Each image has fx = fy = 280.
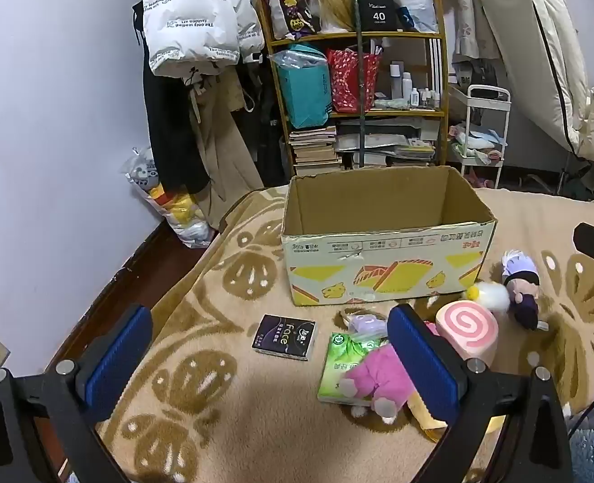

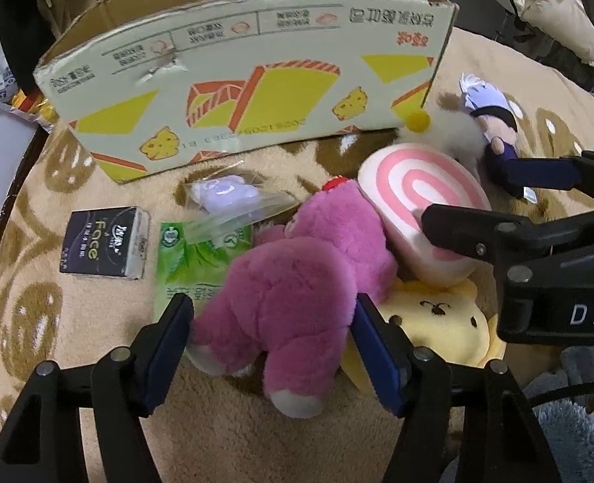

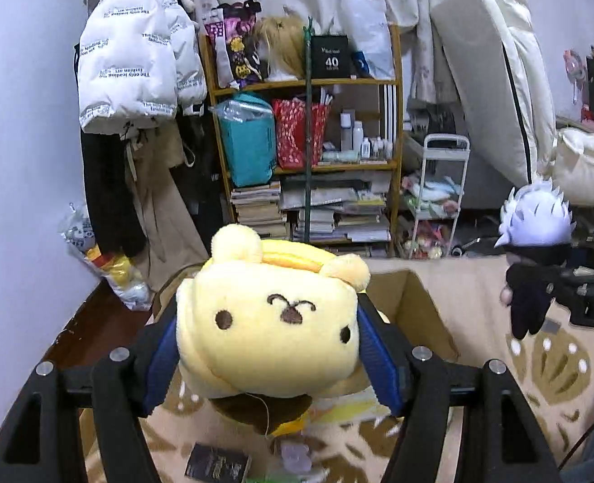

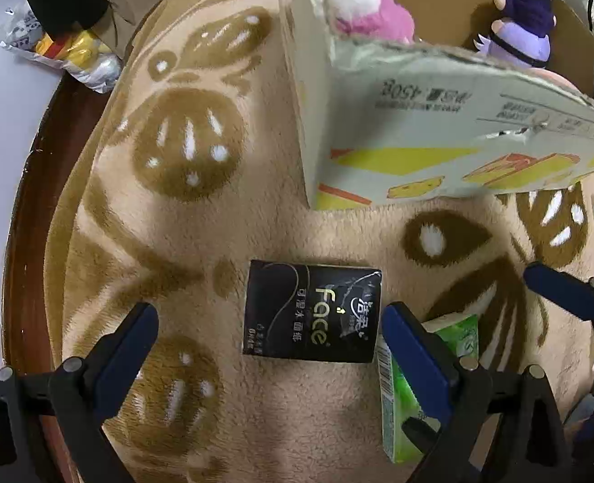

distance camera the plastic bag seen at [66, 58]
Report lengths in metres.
roughly 0.459 m
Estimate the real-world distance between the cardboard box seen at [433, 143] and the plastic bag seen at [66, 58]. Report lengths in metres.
roughly 0.935 m
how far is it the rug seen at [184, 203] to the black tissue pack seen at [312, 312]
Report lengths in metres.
roughly 0.105 m
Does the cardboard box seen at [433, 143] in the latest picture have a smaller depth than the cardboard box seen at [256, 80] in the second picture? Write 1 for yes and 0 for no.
1
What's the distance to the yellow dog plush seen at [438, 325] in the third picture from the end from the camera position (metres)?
roughly 0.119 m
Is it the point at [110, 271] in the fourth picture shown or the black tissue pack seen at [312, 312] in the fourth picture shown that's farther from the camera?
the point at [110, 271] in the fourth picture shown
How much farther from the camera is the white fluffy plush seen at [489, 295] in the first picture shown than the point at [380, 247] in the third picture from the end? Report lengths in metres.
0.129 m
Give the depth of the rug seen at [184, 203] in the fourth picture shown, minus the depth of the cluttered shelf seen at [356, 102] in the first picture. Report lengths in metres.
-0.787 m
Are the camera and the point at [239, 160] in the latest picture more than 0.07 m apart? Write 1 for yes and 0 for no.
1
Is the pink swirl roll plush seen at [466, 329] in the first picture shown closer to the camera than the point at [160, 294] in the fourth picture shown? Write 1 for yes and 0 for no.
0
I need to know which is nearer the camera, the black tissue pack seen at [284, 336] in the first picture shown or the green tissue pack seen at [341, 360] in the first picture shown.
the green tissue pack
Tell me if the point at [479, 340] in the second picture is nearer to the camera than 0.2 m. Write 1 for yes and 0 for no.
1
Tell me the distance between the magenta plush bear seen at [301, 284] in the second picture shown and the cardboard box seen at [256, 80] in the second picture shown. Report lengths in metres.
roughly 0.108 m
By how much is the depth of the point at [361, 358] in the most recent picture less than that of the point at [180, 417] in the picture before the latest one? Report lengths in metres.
0.163 m
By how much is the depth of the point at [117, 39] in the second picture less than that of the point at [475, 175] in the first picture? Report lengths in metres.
1.089 m
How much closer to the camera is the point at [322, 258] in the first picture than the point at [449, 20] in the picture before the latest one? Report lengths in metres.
0.399 m
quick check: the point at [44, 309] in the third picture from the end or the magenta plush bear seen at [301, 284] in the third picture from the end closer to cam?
the magenta plush bear seen at [301, 284] in the third picture from the end
